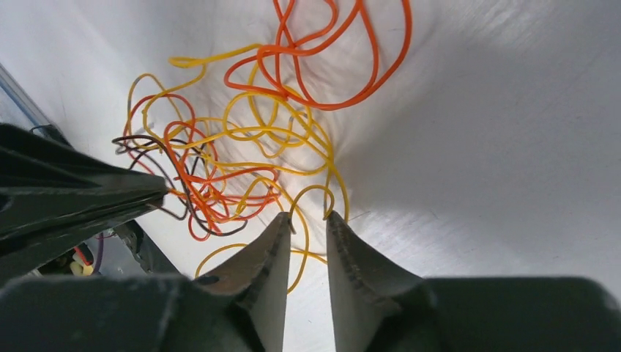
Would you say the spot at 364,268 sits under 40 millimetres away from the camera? No
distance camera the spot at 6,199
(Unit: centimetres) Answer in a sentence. The camera sees the spot at 6,199 at a depth of 11.2 centimetres.
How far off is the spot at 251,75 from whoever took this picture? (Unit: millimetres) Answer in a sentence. The range from the camera to the spot at 251,75 is 154 millimetres.
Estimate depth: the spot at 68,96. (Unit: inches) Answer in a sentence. The estimated depth of the spot at 68,96 from the camera is 12.5 inches.
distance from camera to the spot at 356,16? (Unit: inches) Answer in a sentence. Measured from the camera, the spot at 356,16 is 4.4 inches away.
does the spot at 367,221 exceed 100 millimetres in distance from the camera Yes
